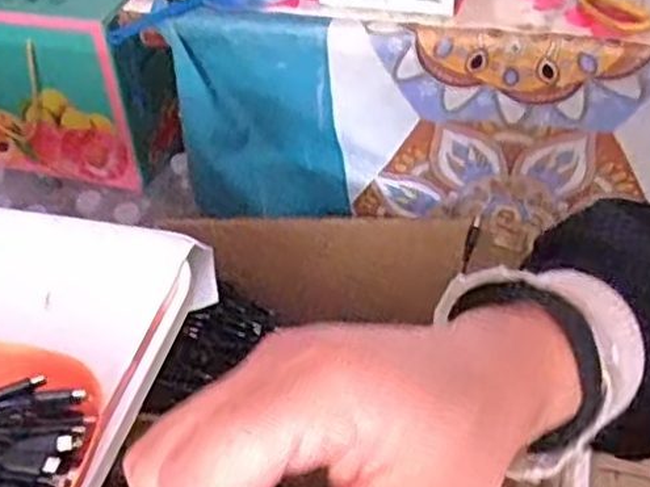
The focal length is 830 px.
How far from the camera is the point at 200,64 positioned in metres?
0.752

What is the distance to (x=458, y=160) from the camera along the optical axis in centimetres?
76.0

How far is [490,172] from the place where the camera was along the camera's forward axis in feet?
2.505

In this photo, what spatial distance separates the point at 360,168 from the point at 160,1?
24.4cm

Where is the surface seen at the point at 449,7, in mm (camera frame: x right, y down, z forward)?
(104, -197, 688)

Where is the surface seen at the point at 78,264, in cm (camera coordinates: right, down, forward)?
(-15.8, 1.3, 53.1)

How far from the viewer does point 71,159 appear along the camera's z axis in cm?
101.6

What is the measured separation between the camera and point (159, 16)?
0.727m

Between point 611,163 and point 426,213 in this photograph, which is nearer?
point 611,163

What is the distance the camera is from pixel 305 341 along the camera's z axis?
23.1cm

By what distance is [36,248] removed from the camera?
54.7cm

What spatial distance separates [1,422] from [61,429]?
31 millimetres

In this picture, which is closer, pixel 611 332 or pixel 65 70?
pixel 611 332

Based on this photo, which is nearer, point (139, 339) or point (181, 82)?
point (139, 339)

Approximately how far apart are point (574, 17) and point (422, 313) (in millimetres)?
346

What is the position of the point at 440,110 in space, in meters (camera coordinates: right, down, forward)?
(0.100, -0.115, 0.721)

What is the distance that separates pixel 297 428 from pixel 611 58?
1.748ft

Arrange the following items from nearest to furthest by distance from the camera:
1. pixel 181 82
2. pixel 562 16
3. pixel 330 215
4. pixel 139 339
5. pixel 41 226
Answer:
pixel 139 339
pixel 41 226
pixel 562 16
pixel 181 82
pixel 330 215

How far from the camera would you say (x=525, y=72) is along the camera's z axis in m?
0.676

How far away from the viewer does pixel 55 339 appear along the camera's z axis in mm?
480

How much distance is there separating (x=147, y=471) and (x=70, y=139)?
2.743 ft

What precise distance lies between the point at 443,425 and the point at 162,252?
34.0cm

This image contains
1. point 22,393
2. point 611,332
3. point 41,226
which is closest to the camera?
point 611,332
